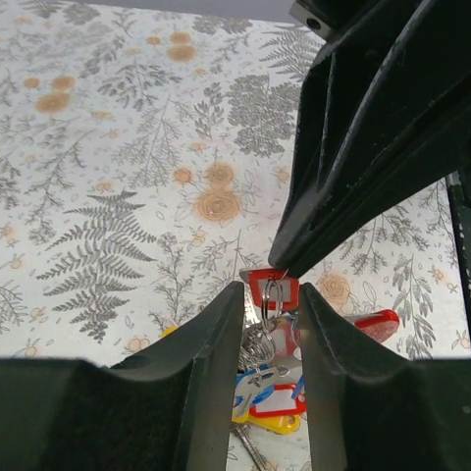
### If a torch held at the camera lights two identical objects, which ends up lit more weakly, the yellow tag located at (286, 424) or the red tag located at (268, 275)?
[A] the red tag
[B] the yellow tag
B

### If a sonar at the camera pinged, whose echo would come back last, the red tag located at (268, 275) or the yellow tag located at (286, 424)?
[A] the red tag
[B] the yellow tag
B

